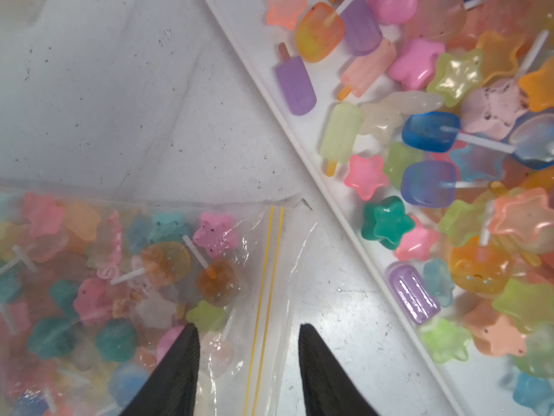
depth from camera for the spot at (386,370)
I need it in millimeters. 136 mm
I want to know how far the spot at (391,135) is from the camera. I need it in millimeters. 123 mm
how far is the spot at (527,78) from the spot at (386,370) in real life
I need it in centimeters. 14.3 cm
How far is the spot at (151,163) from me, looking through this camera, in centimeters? 13.1 cm
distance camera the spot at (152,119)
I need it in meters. 0.130 m
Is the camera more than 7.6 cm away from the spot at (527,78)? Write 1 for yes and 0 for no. 1
